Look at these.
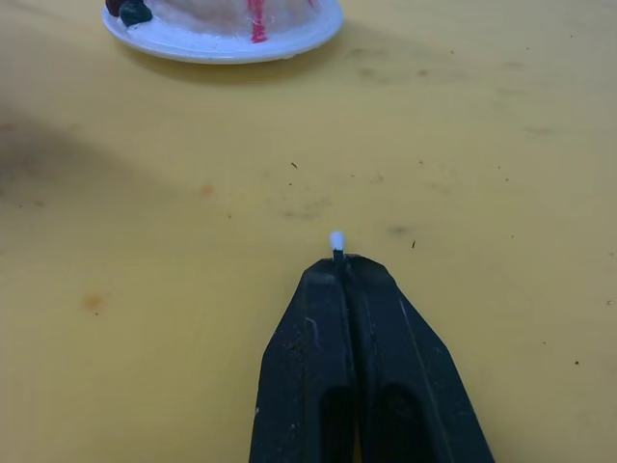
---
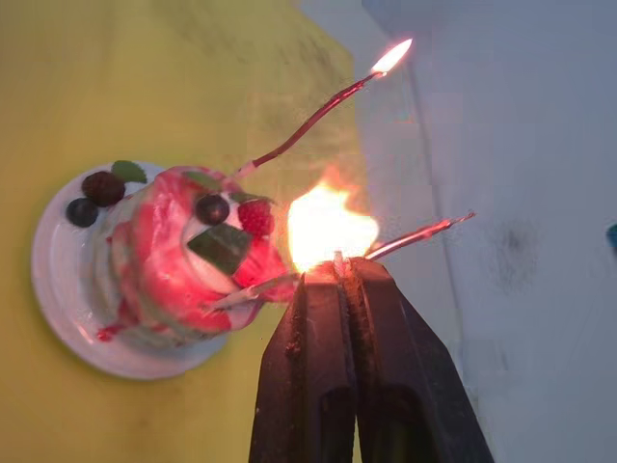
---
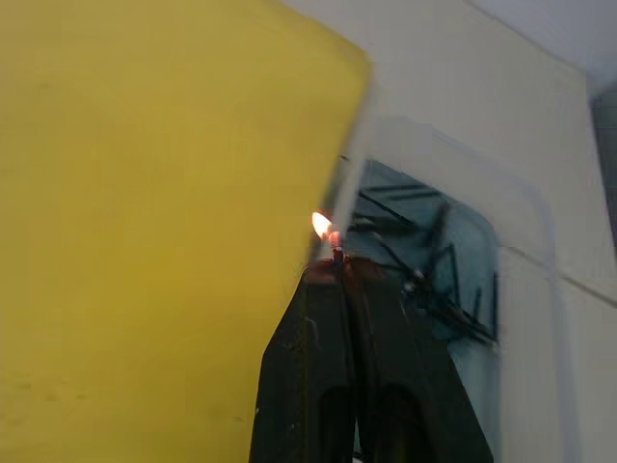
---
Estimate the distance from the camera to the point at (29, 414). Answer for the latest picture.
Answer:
0.149m
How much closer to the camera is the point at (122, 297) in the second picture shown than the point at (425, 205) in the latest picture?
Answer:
0.111m
